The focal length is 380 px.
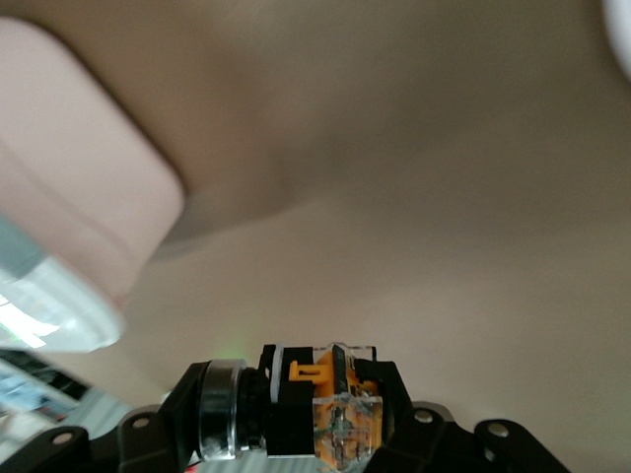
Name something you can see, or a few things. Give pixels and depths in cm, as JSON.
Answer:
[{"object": "orange switch", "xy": [321, 398], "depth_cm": 12.4}]

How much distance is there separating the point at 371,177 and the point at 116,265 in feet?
0.640

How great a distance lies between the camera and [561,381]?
37.6cm

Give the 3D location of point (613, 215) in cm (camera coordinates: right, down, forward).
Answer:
(18.4, -1.4, 23.5)

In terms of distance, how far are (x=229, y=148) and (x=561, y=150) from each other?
230mm

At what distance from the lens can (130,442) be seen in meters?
0.101

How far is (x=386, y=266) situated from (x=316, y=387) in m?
0.222

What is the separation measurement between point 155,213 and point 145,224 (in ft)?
0.049

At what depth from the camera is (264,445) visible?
0.129m

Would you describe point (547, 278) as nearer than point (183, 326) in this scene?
Yes

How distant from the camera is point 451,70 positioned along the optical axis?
0.208 m

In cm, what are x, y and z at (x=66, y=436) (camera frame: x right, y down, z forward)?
(-6.9, 5.4, 10.3)

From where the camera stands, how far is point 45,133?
0.251 m

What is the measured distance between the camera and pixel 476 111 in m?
0.219

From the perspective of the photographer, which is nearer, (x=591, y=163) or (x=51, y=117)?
(x=591, y=163)

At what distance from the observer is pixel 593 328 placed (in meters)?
0.311

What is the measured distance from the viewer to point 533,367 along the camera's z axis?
37.5 cm

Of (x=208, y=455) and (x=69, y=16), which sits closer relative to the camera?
(x=208, y=455)
